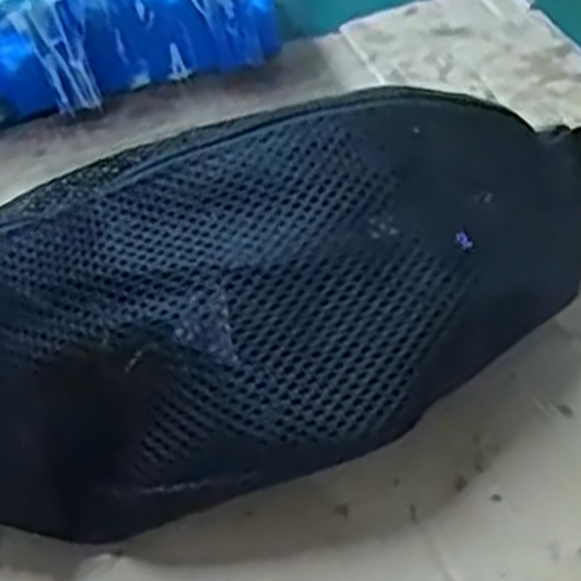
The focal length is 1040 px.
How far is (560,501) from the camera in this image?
0.343m

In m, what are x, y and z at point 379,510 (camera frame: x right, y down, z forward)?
(0.030, 0.075, 0.356)

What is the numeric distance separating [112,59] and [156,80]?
0.085 ft

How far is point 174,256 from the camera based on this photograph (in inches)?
13.24

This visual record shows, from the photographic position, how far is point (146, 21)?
20.97 inches

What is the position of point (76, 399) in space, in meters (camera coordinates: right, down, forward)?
(-0.069, 0.035, 0.337)

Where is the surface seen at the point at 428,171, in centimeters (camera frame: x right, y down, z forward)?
(4.6, -4.0, 35.3)

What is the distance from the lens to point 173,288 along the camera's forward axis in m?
0.331

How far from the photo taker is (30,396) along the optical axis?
34.1cm

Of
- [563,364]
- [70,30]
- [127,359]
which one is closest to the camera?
[127,359]

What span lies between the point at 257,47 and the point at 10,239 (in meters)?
0.230

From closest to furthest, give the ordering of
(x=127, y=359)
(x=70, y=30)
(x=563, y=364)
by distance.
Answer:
(x=127, y=359) → (x=563, y=364) → (x=70, y=30)

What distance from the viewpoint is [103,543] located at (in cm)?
35.3

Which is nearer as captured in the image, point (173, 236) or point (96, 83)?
point (173, 236)

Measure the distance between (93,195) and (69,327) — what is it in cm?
5.1

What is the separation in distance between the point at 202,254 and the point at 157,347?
33mm

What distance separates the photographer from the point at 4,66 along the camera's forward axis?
1.765 feet

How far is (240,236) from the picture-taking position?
13.31 inches

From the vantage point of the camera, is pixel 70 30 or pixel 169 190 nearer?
pixel 169 190

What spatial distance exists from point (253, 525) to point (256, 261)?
9.0 centimetres

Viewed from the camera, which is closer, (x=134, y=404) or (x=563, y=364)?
(x=134, y=404)

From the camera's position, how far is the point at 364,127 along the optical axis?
35.2 centimetres

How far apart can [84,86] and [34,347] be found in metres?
0.243
